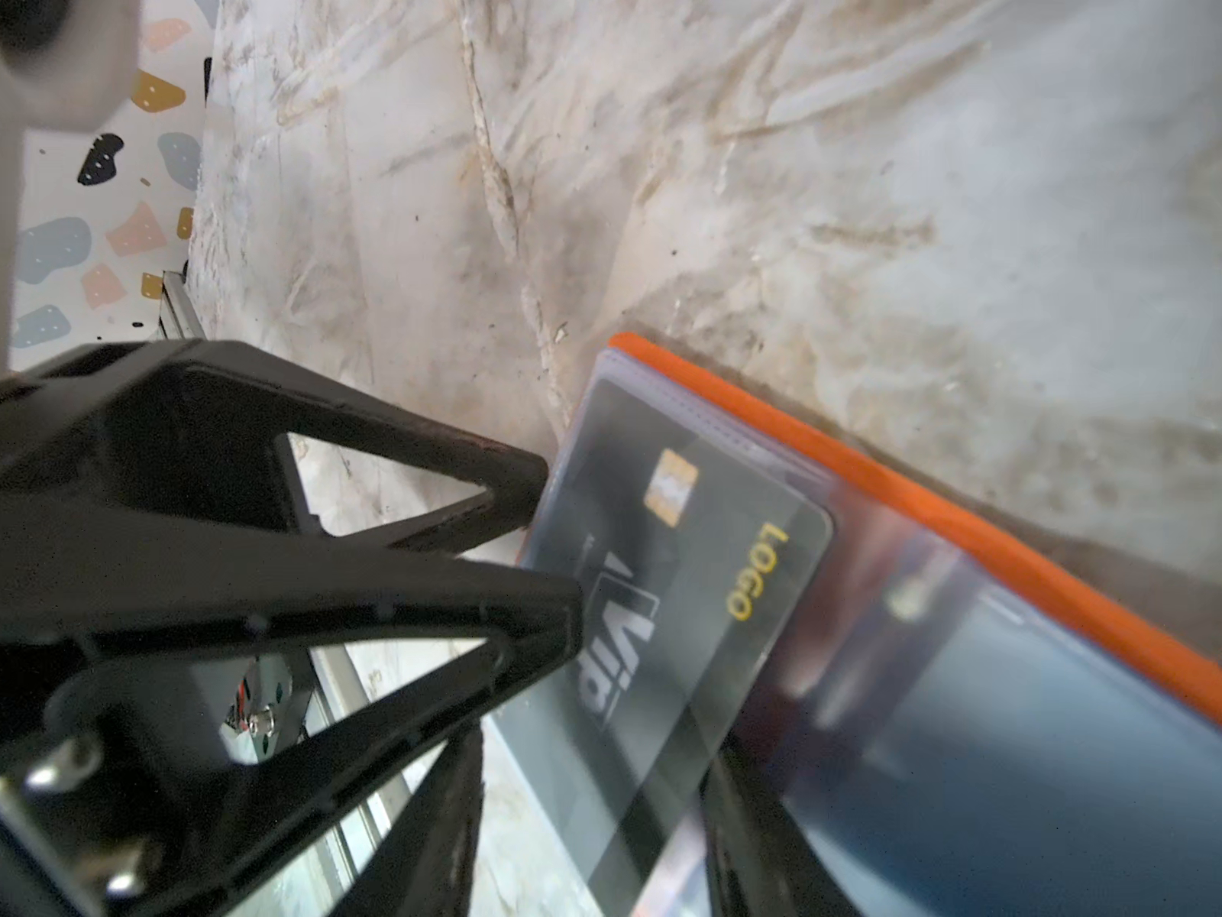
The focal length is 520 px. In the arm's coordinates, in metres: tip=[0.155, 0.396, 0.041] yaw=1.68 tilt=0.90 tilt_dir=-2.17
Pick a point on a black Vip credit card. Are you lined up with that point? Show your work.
Black Vip credit card: pixel (690, 542)
Where the gripper would land if lowered vertically: (612, 734)
Offset right in the image ≈ 0.019 m
Offset up in the image ≈ 0.036 m
Image right, in the arm's axes = (cos(yaw), sin(yaw)) = (cos(1.68), sin(1.68)) = (-0.109, 0.994)
Image up, in the arm's axes = (-sin(yaw), cos(yaw)) = (-0.994, -0.109)
Move = offset right × image right + offset up × image up = 0.019 × (-0.109, 0.994) + 0.036 × (-0.994, -0.109) = (-0.038, 0.015) m
Goal = tip + move = (0.155, 0.396) + (-0.038, 0.015) = (0.117, 0.411) m
Distance to move = √((-0.038)² + 0.015²) = 0.041 m
Lined up (within 0.02 m)? 0.041 ≥ 0.02, so no
